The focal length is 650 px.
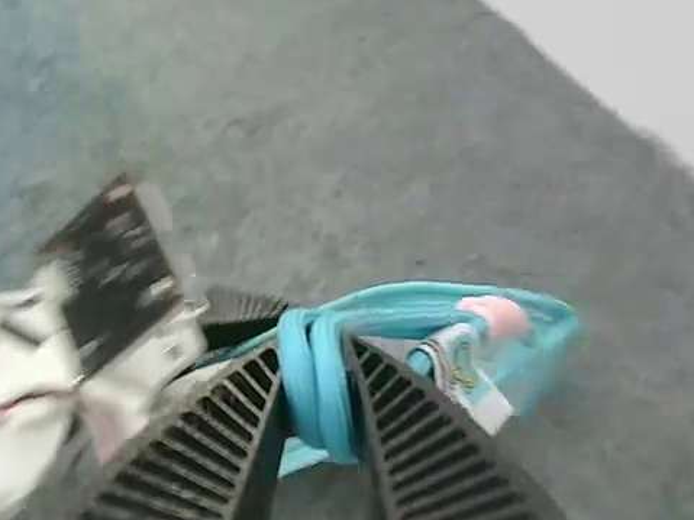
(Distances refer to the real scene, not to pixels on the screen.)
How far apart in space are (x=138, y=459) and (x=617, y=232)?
1.847 ft

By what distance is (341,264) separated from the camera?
0.476 metres

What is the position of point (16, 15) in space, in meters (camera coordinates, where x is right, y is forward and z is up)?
(-0.256, 0.511, 0.190)

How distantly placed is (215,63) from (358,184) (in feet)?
0.502

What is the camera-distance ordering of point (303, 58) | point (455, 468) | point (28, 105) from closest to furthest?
point (455, 468) → point (28, 105) → point (303, 58)

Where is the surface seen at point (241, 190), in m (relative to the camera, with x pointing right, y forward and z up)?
(-0.078, 0.485, 0.052)

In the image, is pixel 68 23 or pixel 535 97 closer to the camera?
pixel 68 23

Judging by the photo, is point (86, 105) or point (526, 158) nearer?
point (86, 105)

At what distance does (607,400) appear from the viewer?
510 millimetres

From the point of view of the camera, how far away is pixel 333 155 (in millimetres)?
523

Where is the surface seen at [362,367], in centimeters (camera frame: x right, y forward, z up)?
(0.3, 12.1, -2.0)

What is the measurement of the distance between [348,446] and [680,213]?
0.585 m

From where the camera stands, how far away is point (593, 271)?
1.828 feet

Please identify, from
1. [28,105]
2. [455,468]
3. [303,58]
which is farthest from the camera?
[303,58]

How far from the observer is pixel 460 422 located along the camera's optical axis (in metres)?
0.104

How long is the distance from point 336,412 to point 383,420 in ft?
0.039

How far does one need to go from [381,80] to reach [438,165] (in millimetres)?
97

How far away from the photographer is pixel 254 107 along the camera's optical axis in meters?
0.518

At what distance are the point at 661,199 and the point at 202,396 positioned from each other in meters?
0.596

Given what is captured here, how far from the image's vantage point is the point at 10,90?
1.559ft

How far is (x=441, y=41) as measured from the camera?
2.008 ft

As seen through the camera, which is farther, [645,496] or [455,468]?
[645,496]

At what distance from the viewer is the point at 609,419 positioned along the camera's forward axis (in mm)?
503
